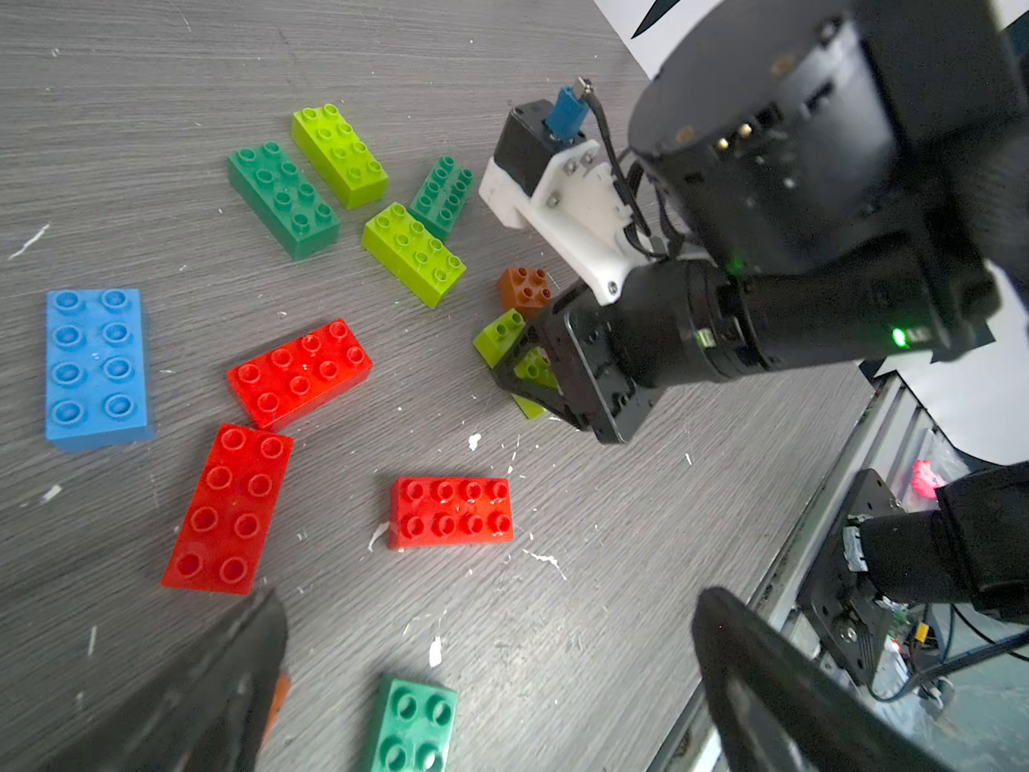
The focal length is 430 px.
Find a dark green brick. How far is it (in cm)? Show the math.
Pixel: (413, 725)
Endpoints: (370, 721), (450, 739)
Span in the image = √((450 - 370)² + (739 - 721)²) = 82 px
True span ≈ 3.5 cm
Distance = focal length · true span / span in the image = 430 · 3.5 / 82 = 18.4 cm
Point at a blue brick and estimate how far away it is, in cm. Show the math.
Pixel: (96, 367)
Endpoints: (96, 290), (100, 447)
Span in the image = √((100 - 96)² + (447 - 290)²) = 157 px
True span ≈ 6.6 cm
Distance = focal length · true span / span in the image = 430 · 6.6 / 157 = 18.1 cm
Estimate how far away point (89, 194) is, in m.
0.225
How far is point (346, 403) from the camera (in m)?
0.243
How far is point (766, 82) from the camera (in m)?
0.092
